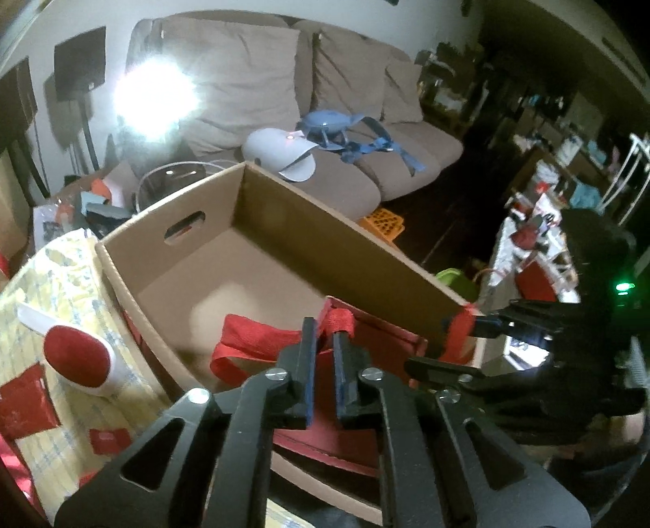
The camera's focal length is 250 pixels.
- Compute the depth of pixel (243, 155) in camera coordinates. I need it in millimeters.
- Its depth is about 659 mm.
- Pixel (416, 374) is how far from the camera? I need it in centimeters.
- Somewhere near 15.8 cm.
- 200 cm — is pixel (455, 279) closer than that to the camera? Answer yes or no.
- yes
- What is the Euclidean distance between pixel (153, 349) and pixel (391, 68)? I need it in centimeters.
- About 167.3 cm.
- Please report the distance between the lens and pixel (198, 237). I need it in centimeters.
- About 33.9 cm.
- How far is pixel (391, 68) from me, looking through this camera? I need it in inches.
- 44.7 in.
